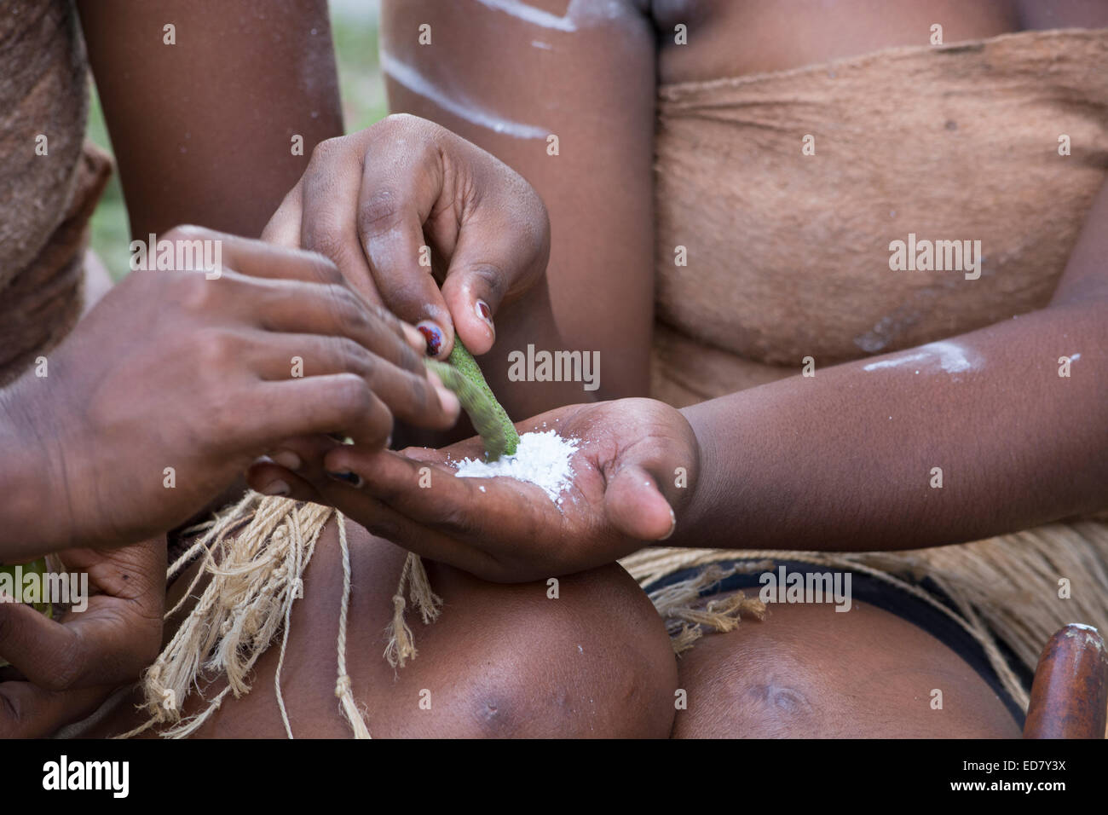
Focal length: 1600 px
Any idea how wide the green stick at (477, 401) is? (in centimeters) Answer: 1.3
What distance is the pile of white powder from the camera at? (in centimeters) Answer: 62.9
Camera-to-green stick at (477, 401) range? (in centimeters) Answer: 60.8
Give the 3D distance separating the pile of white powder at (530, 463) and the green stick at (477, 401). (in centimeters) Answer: 3.8
